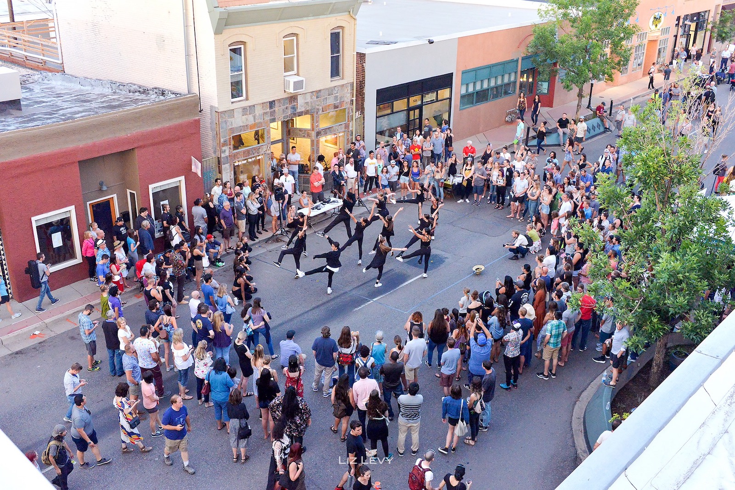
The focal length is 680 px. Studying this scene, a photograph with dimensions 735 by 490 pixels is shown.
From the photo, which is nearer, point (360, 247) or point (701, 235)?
point (701, 235)

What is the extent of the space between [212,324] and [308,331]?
2.94 metres

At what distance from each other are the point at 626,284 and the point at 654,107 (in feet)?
12.6

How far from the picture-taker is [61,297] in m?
16.7

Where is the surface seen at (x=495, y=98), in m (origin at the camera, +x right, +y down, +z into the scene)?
(6.08, -6.95, 32.12)

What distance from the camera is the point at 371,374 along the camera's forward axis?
12039mm

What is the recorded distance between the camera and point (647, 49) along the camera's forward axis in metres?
43.5

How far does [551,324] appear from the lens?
42.8ft

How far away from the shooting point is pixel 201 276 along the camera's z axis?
671 inches

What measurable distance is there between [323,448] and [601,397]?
17.2 ft

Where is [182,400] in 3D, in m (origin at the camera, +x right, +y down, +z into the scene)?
(-2.91, 2.45, 10.65)

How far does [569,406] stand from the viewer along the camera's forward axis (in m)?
12.8

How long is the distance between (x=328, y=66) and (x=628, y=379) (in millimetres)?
15006

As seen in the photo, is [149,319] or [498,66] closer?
[149,319]

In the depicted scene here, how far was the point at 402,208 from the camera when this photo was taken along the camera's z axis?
70.6 ft

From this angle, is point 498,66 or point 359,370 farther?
point 498,66

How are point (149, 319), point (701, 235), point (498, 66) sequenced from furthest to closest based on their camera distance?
point (498, 66), point (149, 319), point (701, 235)

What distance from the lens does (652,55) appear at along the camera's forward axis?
4375 centimetres

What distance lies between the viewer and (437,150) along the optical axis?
25141 mm

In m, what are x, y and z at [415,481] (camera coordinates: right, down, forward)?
(0.66, 3.29, 9.41)

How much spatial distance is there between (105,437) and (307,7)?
15.1m

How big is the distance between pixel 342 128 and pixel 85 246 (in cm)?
1104

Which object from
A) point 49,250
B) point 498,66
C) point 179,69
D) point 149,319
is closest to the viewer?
point 149,319
